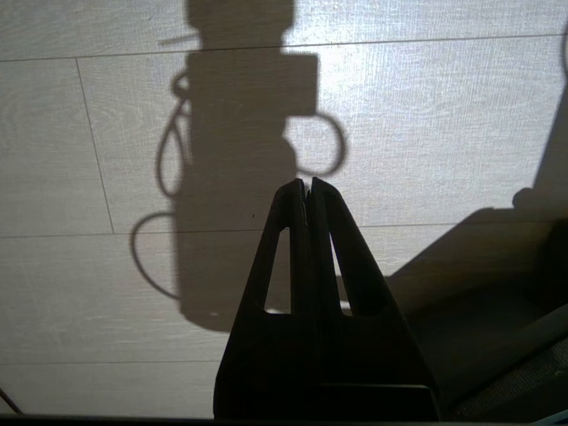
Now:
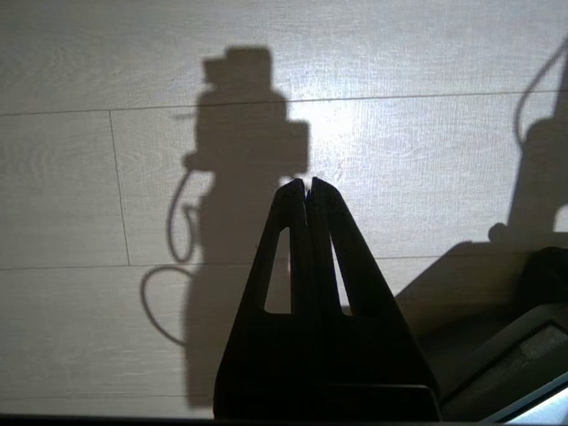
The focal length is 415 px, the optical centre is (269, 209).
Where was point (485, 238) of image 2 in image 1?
[509, 204]
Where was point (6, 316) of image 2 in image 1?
out of view
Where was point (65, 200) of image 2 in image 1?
[35, 163]
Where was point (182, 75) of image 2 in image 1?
[160, 14]
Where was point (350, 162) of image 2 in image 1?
[361, 119]
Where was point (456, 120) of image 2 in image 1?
[489, 69]
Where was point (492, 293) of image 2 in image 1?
[510, 262]
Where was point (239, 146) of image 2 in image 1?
[232, 100]
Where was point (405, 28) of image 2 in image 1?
out of view
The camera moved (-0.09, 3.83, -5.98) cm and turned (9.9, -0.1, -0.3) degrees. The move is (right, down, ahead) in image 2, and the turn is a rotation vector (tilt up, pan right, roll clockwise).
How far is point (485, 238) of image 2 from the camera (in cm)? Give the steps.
In image 1: (509, 204)
Lens distortion: small
Corrected for the turn = (509, 204) rotated by (-9.9, 0.1, 0.3) degrees = (513, 278)
Parallax in y = 278 - 238 = 40 px
Pixels from centre = 278 - 209 = 69 px
Depth = (focal length * move down - pixels from centre * move ahead) / parallax = (415 * 3.83 - 69 * (-5.98)) / 40 = (1589.45 - (-412.62)) / 40 = 2002.07 / 40 = 50.1 cm
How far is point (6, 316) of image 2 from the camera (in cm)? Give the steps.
In image 1: out of view, so can't triangulate
Estimated depth ~ 55.7 cm
